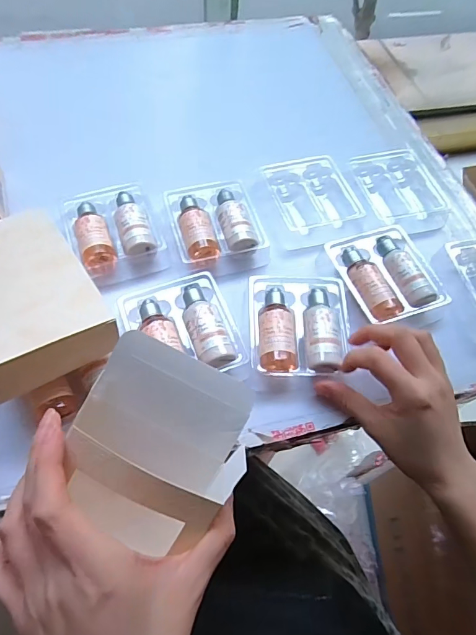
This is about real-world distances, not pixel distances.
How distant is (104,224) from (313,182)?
0.225m

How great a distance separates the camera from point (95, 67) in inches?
23.38

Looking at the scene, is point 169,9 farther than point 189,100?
Yes

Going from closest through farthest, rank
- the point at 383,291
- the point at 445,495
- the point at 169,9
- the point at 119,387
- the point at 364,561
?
the point at 119,387 < the point at 445,495 < the point at 383,291 < the point at 364,561 < the point at 169,9

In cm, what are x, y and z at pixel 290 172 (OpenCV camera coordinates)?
(5.8, -16.0, 45.3)

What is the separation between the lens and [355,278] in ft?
1.223

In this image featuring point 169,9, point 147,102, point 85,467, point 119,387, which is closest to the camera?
point 85,467

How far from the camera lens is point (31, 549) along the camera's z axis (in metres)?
0.198

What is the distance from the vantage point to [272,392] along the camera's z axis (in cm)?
33.7

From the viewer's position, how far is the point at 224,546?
0.726ft

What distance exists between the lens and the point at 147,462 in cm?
23.9

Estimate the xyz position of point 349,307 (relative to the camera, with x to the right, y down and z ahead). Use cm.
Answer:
(9.7, -0.9, 35.8)

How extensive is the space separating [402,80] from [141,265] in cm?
196.3

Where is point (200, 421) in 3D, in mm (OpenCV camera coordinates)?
(-23, 63, 247)

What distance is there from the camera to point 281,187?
0.447 metres

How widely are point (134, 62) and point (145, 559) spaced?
2.141 feet

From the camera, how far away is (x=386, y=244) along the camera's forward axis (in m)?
0.396

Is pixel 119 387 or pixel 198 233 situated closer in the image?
pixel 119 387

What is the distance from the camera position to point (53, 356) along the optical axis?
0.274 metres

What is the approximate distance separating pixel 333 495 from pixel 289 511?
529 mm

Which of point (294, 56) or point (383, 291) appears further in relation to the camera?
point (294, 56)

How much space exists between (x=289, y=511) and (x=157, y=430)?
29.0 cm

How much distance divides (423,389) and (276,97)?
49.4 cm
